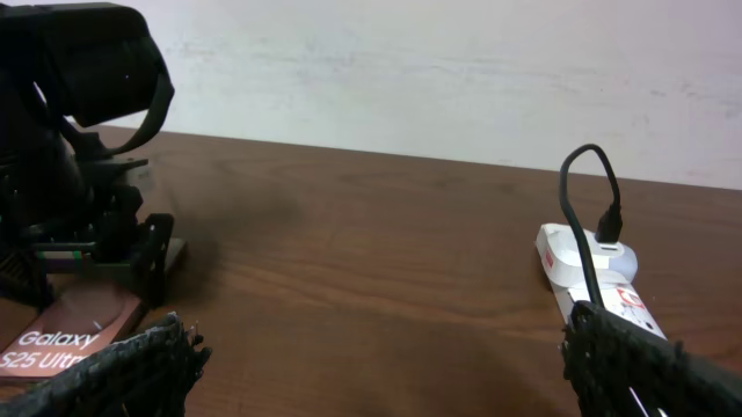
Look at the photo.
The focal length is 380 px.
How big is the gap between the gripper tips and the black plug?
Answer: 31.6 centimetres
